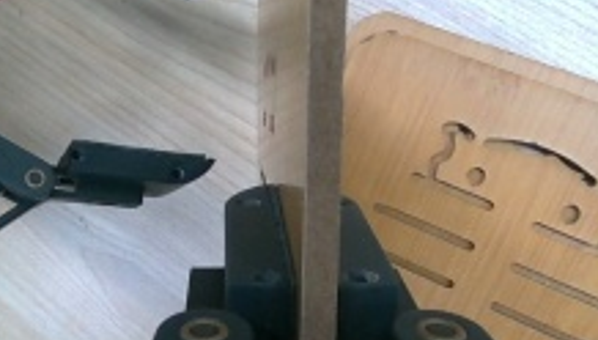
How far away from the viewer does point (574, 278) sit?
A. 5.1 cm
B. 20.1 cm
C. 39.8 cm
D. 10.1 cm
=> B
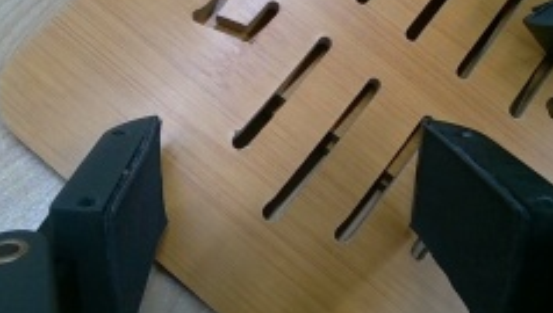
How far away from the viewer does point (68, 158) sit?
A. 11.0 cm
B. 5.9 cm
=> A
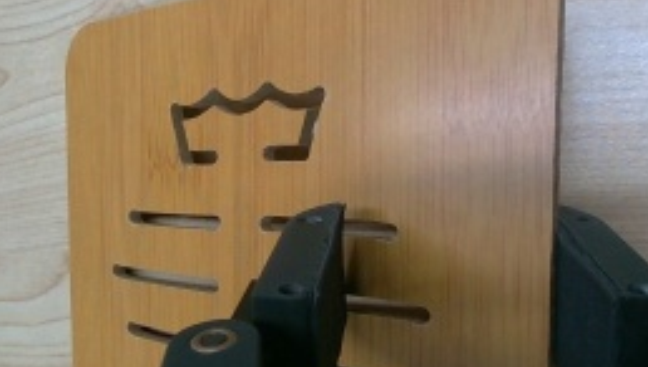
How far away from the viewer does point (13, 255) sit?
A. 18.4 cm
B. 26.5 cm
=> A
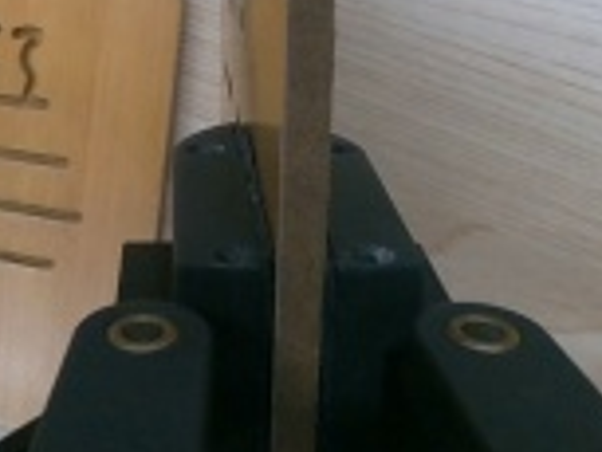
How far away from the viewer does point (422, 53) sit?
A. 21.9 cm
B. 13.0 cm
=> A
